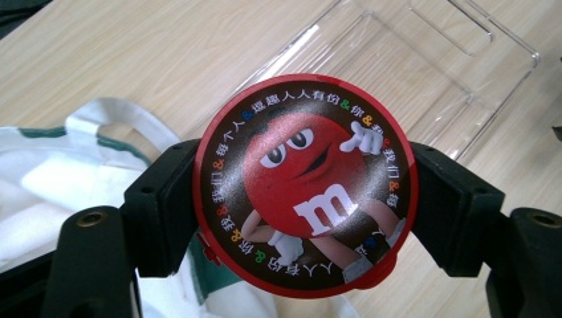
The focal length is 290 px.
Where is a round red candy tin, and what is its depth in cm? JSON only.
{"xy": [305, 175], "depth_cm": 8.0}
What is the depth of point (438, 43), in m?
0.322
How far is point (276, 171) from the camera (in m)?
0.080
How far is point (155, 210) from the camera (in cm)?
6.6
